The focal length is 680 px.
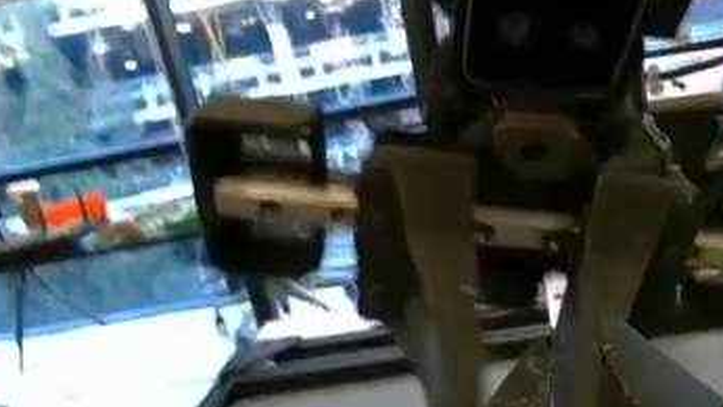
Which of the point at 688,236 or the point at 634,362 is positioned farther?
the point at 688,236

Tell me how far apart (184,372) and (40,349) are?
996mm

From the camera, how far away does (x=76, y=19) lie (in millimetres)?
3283

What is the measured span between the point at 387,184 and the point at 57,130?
351.7 cm

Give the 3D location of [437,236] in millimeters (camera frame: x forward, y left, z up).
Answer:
(167, -19, -8)

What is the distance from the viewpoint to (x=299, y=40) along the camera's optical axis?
127.78 inches

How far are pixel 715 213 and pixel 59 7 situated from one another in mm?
3493

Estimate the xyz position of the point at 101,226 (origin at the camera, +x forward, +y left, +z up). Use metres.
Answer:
(2.017, 0.705, -0.068)

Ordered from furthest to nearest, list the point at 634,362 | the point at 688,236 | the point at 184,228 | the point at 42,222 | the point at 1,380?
the point at 1,380
the point at 42,222
the point at 184,228
the point at 688,236
the point at 634,362

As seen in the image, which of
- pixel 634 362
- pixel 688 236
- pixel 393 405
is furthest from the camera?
pixel 393 405

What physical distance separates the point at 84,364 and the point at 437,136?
343.9 centimetres

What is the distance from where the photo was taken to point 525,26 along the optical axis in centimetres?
17.5

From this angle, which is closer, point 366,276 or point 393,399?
point 366,276

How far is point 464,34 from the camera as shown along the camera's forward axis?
0.180 metres

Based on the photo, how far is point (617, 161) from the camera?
183 millimetres

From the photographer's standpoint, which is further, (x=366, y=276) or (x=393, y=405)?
(x=393, y=405)

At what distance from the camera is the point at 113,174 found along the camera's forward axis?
3.418 m

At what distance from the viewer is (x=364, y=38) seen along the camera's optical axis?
321.1 cm

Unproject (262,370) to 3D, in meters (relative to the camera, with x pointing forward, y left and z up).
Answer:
(0.608, 0.084, -0.147)

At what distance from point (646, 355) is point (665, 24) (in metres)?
0.120

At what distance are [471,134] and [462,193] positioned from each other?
0.027m

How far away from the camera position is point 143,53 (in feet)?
10.838

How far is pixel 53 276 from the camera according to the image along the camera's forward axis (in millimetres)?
3497
